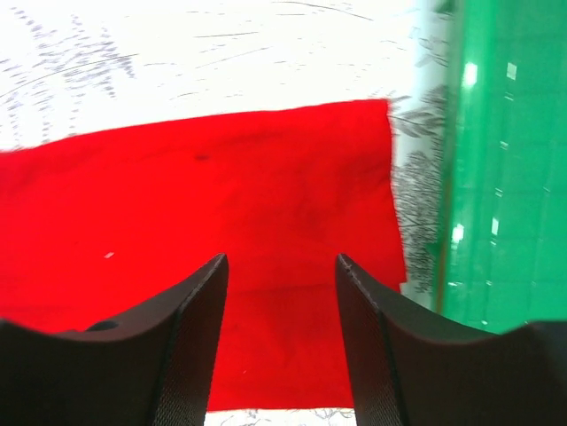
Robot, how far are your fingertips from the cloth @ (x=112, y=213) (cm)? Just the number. 13.9
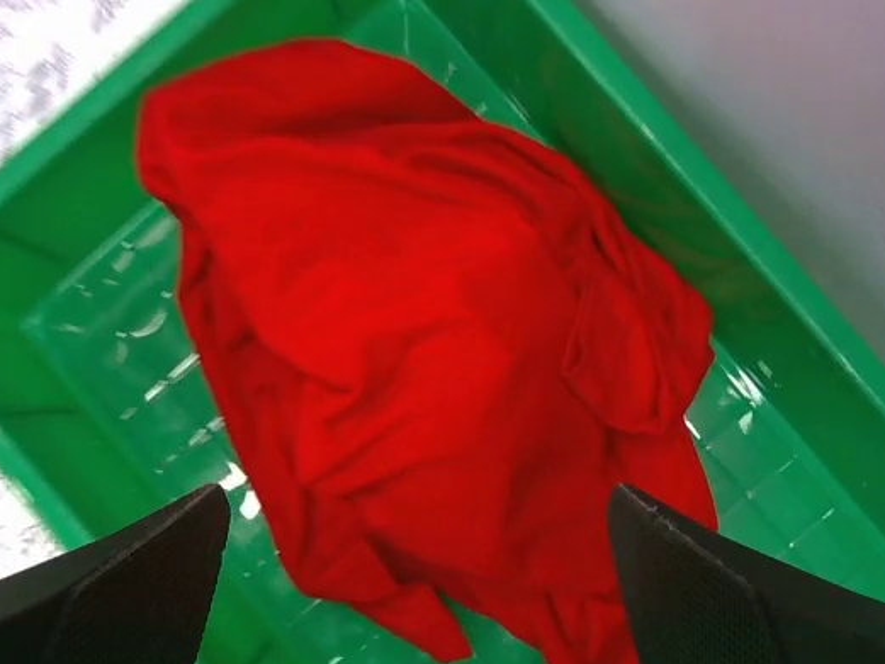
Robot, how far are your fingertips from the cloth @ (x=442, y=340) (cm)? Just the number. 6.7
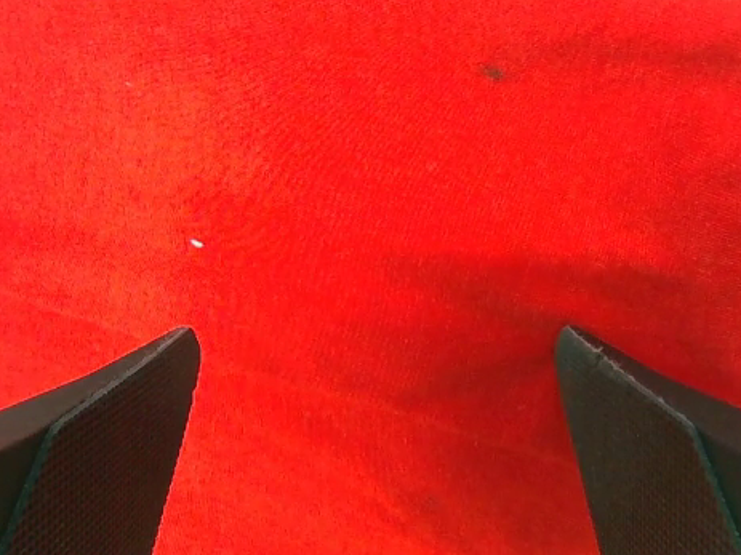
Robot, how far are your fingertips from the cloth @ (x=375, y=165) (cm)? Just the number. 4.3
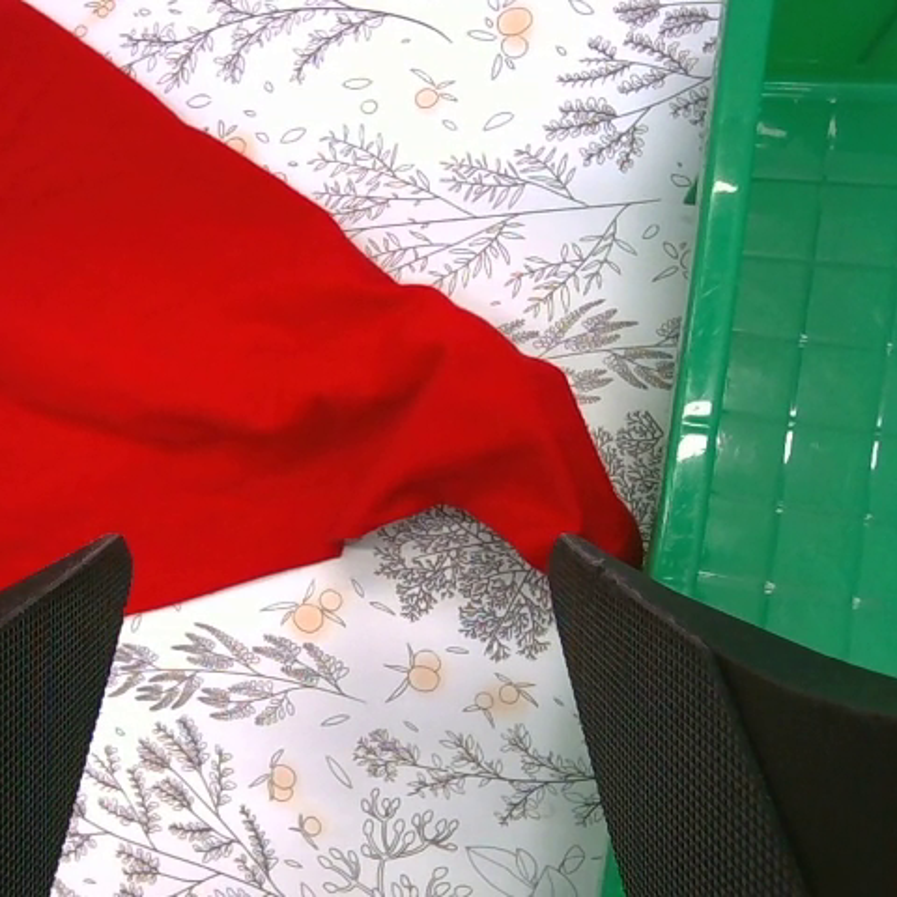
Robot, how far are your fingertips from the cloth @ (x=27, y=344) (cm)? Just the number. 21.2
